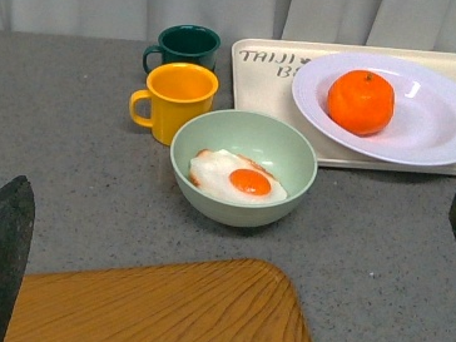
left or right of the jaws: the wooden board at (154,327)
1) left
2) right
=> 1
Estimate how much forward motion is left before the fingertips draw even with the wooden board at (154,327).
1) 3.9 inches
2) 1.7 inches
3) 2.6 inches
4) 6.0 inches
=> 4
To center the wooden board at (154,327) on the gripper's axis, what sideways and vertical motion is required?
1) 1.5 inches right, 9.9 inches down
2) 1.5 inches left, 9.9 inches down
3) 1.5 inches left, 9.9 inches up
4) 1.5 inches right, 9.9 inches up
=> 2
